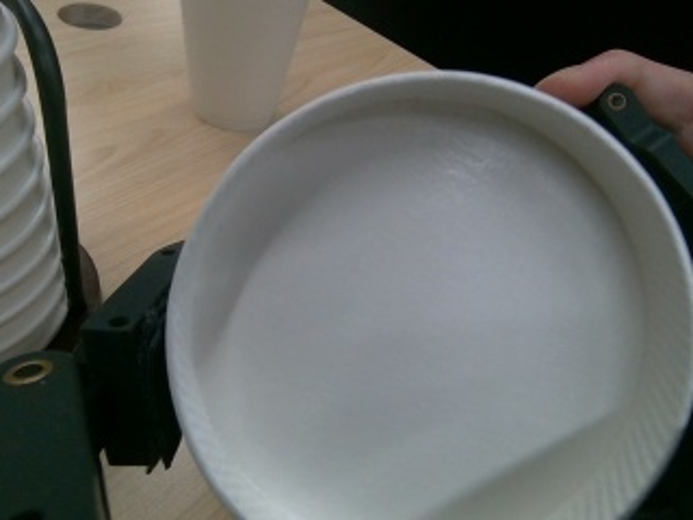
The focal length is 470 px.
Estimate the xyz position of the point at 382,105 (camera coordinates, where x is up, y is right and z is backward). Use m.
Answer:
(0.024, 0.005, -0.072)

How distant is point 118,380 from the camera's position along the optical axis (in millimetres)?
71

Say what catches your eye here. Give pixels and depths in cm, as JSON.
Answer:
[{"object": "cup", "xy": [436, 315], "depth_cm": 7.7}]

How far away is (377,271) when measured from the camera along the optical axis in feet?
0.26

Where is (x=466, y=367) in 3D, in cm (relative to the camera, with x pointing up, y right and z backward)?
(-1.7, 1.9, -7.7)

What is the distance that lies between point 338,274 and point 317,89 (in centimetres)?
35.5

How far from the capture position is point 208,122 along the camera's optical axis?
1.083 ft

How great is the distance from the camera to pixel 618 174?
0.241ft

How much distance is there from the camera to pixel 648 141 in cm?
12.9

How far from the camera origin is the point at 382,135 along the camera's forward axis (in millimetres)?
75

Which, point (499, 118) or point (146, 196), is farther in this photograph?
point (146, 196)

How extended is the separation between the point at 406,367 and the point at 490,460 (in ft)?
0.06

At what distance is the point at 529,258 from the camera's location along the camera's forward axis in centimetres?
7.8

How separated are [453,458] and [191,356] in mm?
45

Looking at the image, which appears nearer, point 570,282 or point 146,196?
point 570,282

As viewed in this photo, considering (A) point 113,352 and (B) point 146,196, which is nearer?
(A) point 113,352

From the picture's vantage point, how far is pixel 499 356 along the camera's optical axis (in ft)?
0.25
